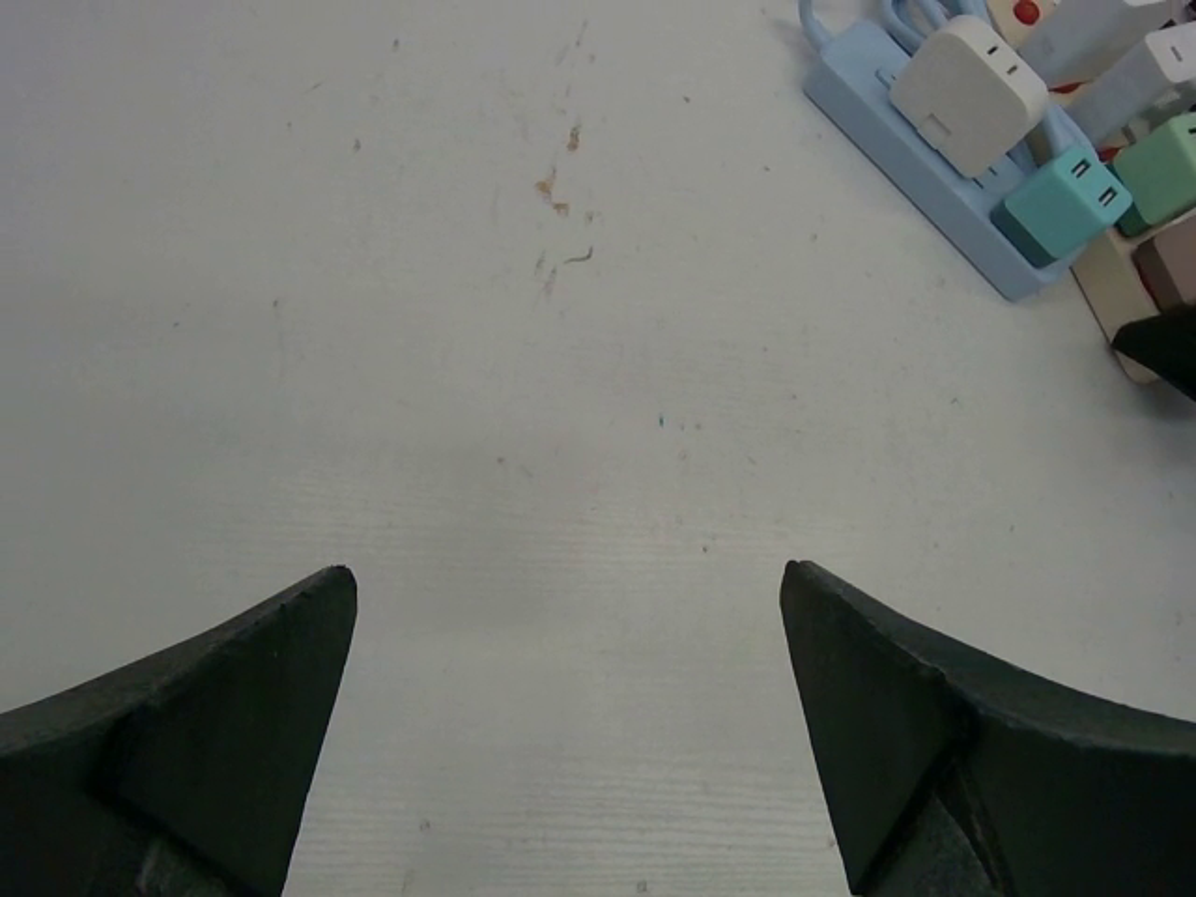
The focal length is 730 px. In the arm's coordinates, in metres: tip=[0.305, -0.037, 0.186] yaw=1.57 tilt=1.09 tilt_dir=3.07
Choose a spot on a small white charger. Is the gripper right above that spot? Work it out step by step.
Small white charger: pixel (968, 94)
Spot straight below the gripper: (525, 607)
Gap right in the picture ≈ 0.196 m
Gap up in the picture ≈ 0.235 m
Picture right, in the arm's axes = (cos(yaw), sin(yaw)) = (cos(1.57), sin(1.57)) = (0.001, 1.000)
Picture up, in the arm's axes = (-sin(yaw), cos(yaw)) = (-1.000, 0.001)
Move = gap right × picture right + gap up × picture up = 0.196 × (0.001, 1.000) + 0.235 × (-1.000, 0.001) = (-0.235, 0.196) m
Target = tip + move = (0.305, -0.037) + (-0.235, 0.196) = (0.070, 0.159) m
Length of the move = √((-0.235)² + 0.196²) = 0.306 m
Lined up (within 0.02 m)? 0.306 ≥ 0.02, so no
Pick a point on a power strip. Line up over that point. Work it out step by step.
Power strip: pixel (849, 83)
Spot straight below the gripper: (525, 607)
Gap right in the picture ≈ 0.159 m
Gap up in the picture ≈ 0.270 m
Picture right, in the arm's axes = (cos(yaw), sin(yaw)) = (cos(1.57), sin(1.57)) = (0.001, 1.000)
Picture up, in the arm's axes = (-sin(yaw), cos(yaw)) = (-1.000, 0.001)
Move = gap right × picture right + gap up × picture up = 0.159 × (0.001, 1.000) + 0.270 × (-1.000, 0.001) = (-0.270, 0.159) m
Target = tip + move = (0.305, -0.037) + (-0.270, 0.159) = (0.035, 0.122) m
Length of the move = √((-0.270)² + 0.159²) = 0.313 m
Already lined up (within 0.02 m)? 0.313 ≥ 0.02, so no
